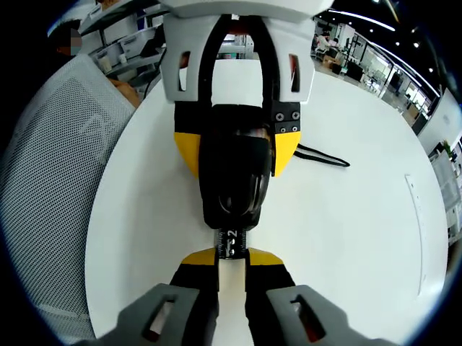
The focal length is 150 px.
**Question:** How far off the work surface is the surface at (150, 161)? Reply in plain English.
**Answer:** Its height is 0.0 cm.

